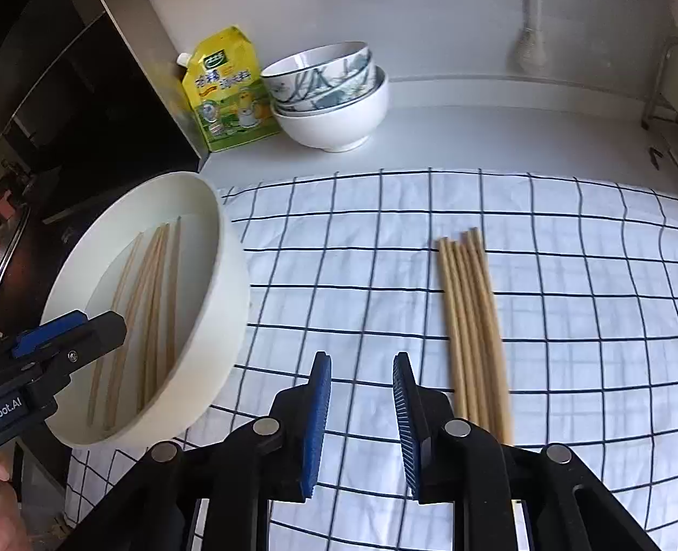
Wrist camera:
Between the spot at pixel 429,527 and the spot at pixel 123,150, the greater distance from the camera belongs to the spot at pixel 123,150.
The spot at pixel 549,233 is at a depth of 250 mm.
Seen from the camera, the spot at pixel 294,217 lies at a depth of 334 mm.
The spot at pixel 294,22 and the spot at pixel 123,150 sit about 339 mm from each other.
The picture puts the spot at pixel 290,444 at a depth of 73 mm.
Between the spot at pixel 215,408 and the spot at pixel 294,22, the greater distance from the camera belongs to the spot at pixel 294,22.
